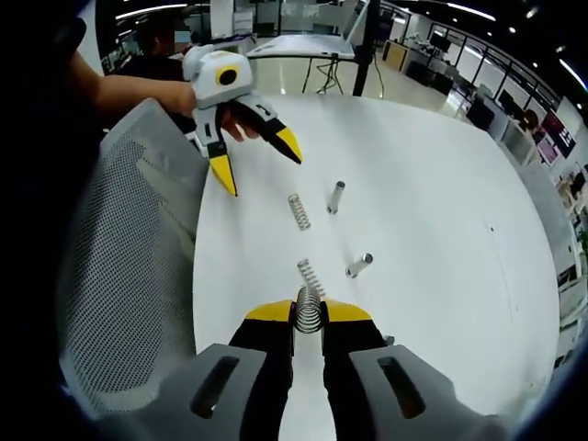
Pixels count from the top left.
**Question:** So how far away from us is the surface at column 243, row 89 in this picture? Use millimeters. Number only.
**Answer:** 198

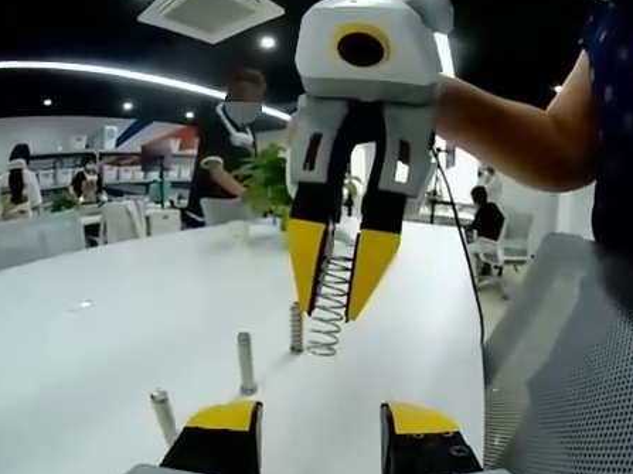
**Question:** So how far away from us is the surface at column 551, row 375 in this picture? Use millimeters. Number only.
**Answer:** 166

